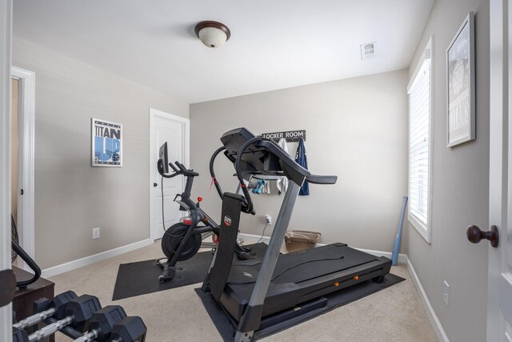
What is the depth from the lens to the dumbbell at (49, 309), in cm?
87.8
